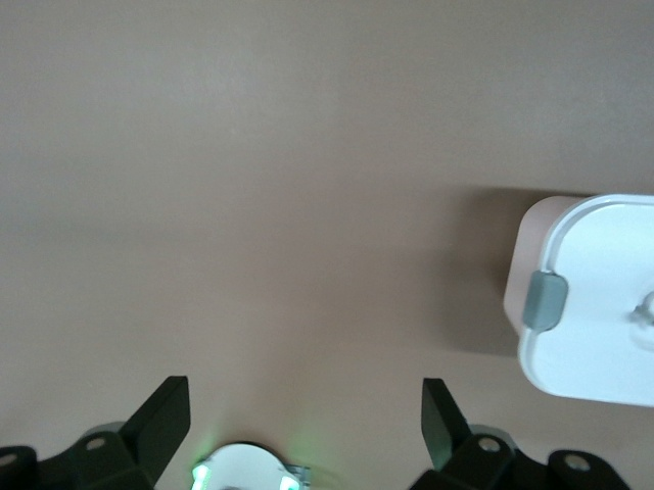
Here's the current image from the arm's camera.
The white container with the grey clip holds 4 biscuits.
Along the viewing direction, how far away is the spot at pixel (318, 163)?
54.8 cm
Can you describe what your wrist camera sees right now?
I'm looking at a plain, pale grey-beige surface that is mostly empty. A white container with a grey clip is partly in view on the right, and my black gripper fingers reach in from the bottom. Between them is a rounded white object with glowing green lights.
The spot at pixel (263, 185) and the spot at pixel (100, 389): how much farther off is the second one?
12.4 cm
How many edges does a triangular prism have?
A triangular prism has nine edges.
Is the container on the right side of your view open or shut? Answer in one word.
Shut.
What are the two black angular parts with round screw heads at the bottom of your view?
They are the fingers of my gripper.
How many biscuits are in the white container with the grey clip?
4 biscuits.
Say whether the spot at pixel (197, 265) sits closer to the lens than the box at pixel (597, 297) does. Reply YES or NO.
NO
